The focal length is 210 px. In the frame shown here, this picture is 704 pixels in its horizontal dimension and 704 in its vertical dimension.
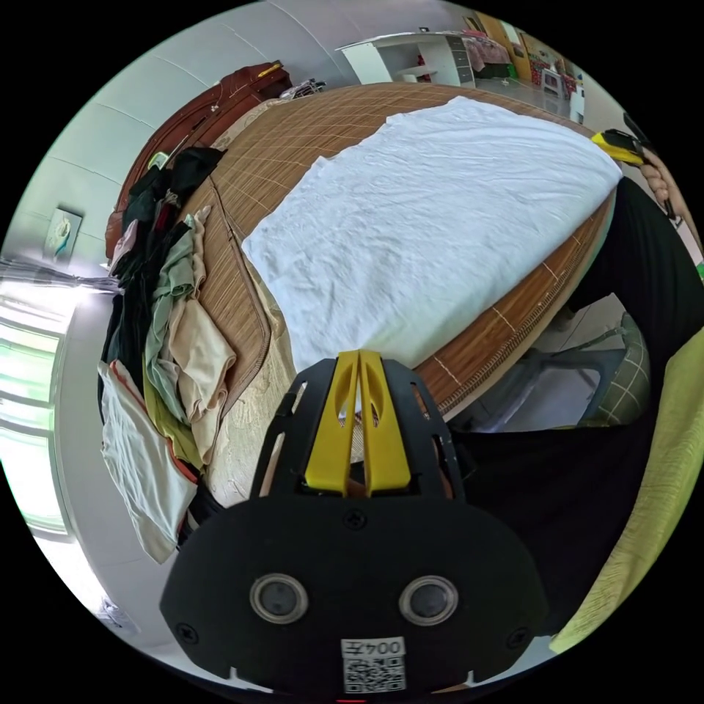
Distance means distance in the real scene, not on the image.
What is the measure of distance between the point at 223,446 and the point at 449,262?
41.8 cm

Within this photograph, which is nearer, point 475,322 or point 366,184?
point 475,322

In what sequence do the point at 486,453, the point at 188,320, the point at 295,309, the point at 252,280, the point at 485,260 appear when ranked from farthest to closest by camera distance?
the point at 188,320, the point at 252,280, the point at 295,309, the point at 486,453, the point at 485,260

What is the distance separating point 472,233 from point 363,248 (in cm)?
12.5

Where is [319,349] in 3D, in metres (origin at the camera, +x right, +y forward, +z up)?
(-0.036, 0.212, 0.011)

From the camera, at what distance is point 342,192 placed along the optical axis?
0.919 feet

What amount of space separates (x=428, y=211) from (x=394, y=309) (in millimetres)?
140

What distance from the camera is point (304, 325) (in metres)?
0.23

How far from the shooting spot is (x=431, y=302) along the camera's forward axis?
0.552 feet

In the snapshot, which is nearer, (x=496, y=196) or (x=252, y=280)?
(x=496, y=196)

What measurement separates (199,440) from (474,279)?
0.52 metres

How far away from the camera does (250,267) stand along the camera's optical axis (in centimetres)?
36.0

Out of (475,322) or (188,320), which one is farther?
(188,320)

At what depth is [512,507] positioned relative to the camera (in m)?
0.12

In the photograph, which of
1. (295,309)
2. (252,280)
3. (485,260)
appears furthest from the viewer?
(252,280)

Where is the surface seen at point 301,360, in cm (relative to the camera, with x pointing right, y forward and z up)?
(-5.7, 21.8, 0.0)

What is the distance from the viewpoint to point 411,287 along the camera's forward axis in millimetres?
182

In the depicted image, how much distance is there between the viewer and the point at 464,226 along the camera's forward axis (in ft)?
0.56

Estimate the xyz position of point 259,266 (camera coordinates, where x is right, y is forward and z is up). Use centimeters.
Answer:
(-16.9, 32.8, 16.7)

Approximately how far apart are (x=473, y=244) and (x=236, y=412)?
1.267 feet

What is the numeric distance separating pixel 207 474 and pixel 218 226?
2.233ft

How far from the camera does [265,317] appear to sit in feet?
1.02

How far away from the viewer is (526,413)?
1.875 feet
